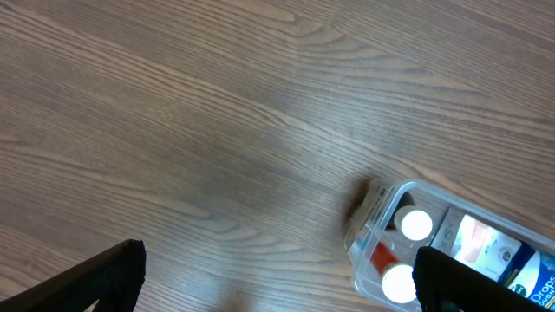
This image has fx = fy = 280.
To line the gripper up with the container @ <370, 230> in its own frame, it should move 9.5 centimetres to the right and 12.6 centimetres down.
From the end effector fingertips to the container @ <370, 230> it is 22.4 centimetres.
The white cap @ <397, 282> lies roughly 19.6 centimetres from the fingertips.
